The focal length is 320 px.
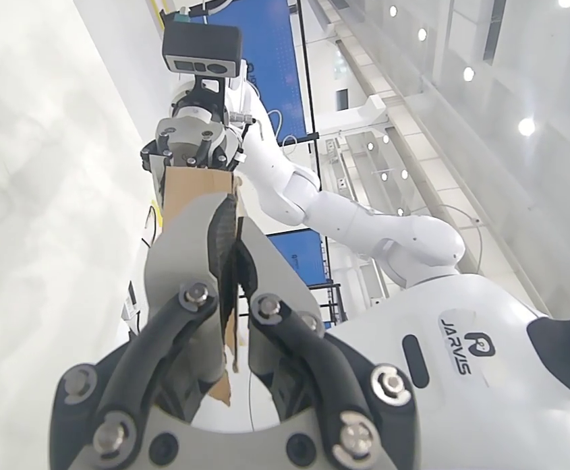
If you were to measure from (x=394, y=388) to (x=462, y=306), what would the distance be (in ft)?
1.496

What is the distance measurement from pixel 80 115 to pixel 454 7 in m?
5.798

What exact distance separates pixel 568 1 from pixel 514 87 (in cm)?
105.5

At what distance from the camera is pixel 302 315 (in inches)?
3.61

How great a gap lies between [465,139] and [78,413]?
587.9cm

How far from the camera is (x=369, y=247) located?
0.668 metres

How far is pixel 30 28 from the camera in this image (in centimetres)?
37.3

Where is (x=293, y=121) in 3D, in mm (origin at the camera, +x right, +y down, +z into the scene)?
(87, -1195, 3403)

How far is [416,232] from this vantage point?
2.025 ft

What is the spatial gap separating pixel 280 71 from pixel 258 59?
0.235 metres

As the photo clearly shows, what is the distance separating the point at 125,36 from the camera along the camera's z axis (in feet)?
6.159

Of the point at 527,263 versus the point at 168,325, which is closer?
the point at 168,325

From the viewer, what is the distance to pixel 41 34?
39.4 centimetres

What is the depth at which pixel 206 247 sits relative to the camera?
0.344 feet

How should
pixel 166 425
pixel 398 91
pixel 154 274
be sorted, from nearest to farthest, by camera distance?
pixel 166 425
pixel 154 274
pixel 398 91

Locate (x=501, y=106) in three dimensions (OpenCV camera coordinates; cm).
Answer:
(278.7, -165.1, 437.9)

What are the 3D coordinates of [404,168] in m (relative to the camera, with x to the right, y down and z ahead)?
(2.151, -1.214, 6.129)

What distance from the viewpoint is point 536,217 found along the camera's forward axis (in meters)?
4.248

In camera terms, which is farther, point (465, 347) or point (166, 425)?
point (465, 347)

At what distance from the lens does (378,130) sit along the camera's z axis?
250.87 inches

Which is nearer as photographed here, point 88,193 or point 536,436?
point 536,436

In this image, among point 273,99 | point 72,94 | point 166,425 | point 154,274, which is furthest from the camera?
point 273,99

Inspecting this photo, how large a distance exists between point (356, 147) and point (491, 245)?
2.940 metres
